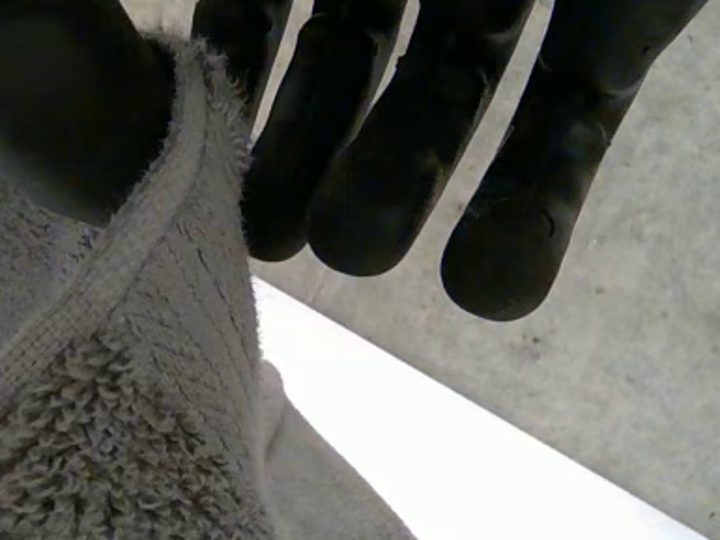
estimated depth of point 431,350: 70 centimetres
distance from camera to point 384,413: 60 centimetres
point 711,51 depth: 60 centimetres
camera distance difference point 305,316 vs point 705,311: 10 centimetres
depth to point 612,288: 64 centimetres
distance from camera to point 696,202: 61 centimetres
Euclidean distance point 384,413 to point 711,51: 37 centimetres
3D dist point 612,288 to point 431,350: 17 centimetres
